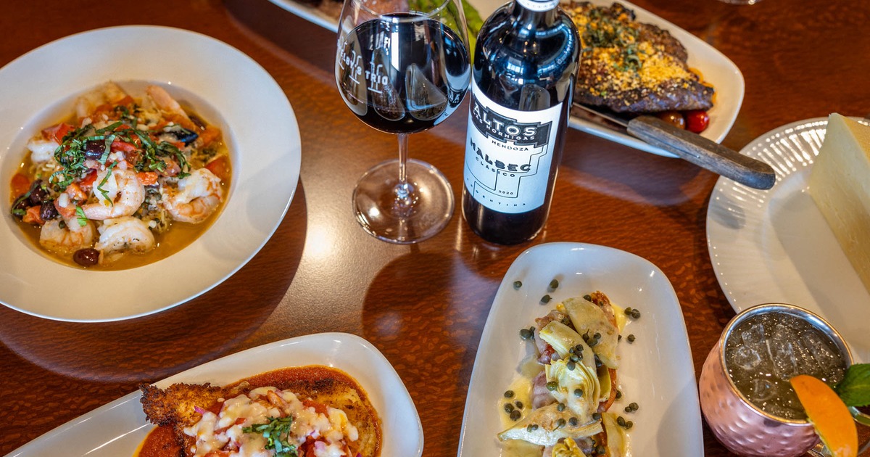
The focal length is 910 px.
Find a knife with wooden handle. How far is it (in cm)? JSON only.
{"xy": [694, 149], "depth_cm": 79.4}
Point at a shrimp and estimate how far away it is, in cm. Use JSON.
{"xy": [114, 194], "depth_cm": 77.7}
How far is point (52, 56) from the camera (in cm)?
86.5
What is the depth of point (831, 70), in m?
0.94
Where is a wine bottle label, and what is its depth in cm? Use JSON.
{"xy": [509, 153], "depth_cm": 68.8}
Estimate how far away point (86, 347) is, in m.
0.74
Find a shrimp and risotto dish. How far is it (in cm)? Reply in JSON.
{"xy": [120, 179], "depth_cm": 77.4}
